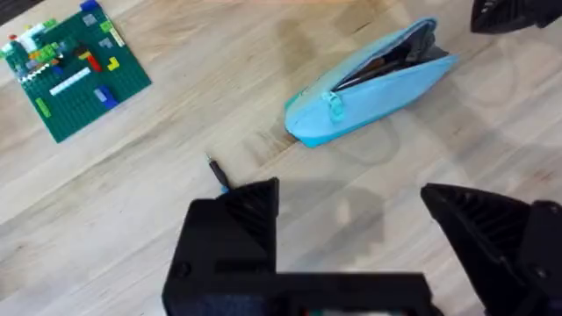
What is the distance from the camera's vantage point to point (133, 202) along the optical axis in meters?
0.454

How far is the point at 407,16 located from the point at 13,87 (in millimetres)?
607

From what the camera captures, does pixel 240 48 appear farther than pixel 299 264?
Yes

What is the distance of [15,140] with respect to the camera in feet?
1.532

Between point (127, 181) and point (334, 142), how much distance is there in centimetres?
30.2

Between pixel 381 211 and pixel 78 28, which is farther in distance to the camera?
pixel 78 28

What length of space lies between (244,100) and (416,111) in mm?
255

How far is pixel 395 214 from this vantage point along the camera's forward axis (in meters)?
0.451

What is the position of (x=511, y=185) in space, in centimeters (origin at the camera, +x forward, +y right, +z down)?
(45.7, 33.3, 3.5)

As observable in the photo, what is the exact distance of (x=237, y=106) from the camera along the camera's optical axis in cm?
47.3

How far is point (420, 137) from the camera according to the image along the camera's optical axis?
466 millimetres

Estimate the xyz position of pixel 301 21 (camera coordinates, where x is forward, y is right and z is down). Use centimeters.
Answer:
(49.2, 3.6, -21.5)

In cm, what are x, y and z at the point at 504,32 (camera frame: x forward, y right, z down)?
(33.2, 23.5, -13.4)

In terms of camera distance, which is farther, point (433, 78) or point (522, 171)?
point (522, 171)

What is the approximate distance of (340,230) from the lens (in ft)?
1.469

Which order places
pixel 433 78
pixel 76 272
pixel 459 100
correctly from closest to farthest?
pixel 433 78
pixel 76 272
pixel 459 100

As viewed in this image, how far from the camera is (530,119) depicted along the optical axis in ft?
1.542

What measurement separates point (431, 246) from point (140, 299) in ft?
1.339

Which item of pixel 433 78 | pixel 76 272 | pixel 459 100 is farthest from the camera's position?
pixel 459 100

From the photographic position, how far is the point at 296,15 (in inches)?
19.44

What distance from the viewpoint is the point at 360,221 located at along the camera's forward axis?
0.450 metres

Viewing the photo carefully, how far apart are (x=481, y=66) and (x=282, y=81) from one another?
0.988 feet

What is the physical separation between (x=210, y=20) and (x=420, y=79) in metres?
0.319
